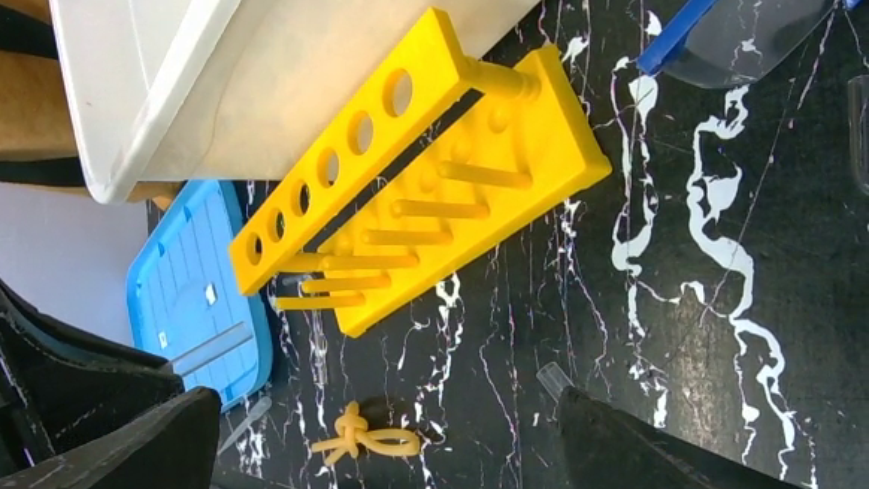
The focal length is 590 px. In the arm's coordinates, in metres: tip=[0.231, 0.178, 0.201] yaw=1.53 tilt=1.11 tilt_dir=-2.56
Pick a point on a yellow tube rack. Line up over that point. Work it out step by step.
Yellow tube rack: pixel (521, 151)
Going straight down, the gripper lands at: (703, 354)
Offset right in the picture ~ -0.087 m
Offset up in the picture ~ 0.106 m
Picture right, in the arm's axes = (cos(yaw), sin(yaw)) = (cos(1.53), sin(1.53)) = (0.041, 0.999)
Picture up, in the arm's axes = (-sin(yaw), cos(yaw)) = (-0.999, 0.041)
Move = offset right * picture right + offset up * picture up = -0.087 * (0.041, 0.999) + 0.106 * (-0.999, 0.041) = (-0.109, -0.083) m
Goal = tip + move = (0.231, 0.178) + (-0.109, -0.083) = (0.122, 0.095) m
Length of the move = sqrt((-0.109)**2 + (-0.083)**2) = 0.137 m
Lined up before moving (within 0.02 m)? 0.137 >= 0.02, so no
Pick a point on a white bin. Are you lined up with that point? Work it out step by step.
White bin: pixel (206, 69)
Going straight down, the gripper lands at: (703, 354)
Offset right in the picture ~ -0.145 m
Offset up in the picture ~ 0.131 m
Picture right, in the arm's axes = (cos(yaw), sin(yaw)) = (cos(1.53), sin(1.53)) = (0.041, 0.999)
Picture up, in the arm's axes = (-sin(yaw), cos(yaw)) = (-0.999, 0.041)
Move = offset right * picture right + offset up * picture up = -0.145 * (0.041, 0.999) + 0.131 * (-0.999, 0.041) = (-0.137, -0.139) m
Goal = tip + move = (0.231, 0.178) + (-0.137, -0.139) = (0.094, 0.039) m
Length of the move = sqrt((-0.137)**2 + (-0.139)**2) = 0.195 m
Lined up (within 0.02 m)? 0.195 >= 0.02, so no
